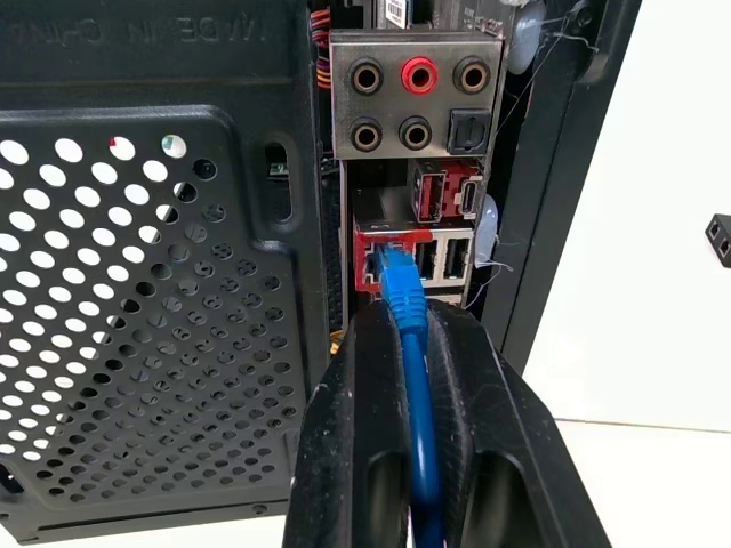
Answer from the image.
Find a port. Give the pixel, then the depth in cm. (376,242), 12.9 cm
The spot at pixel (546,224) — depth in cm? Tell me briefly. The spot at pixel (546,224) appears at a camera distance of 13.6 cm.
